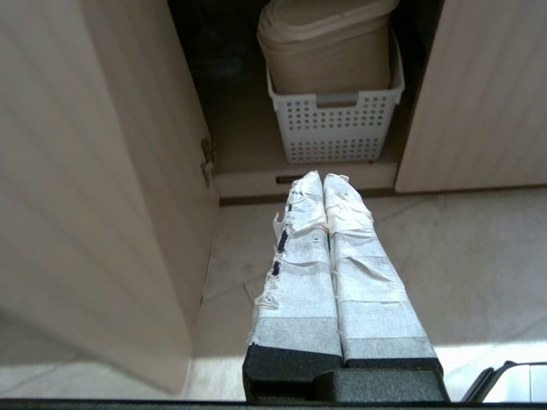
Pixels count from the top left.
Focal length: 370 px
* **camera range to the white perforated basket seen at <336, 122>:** 29 inches
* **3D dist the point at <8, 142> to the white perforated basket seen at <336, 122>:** 22 inches
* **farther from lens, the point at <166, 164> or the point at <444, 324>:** The point at <444, 324>
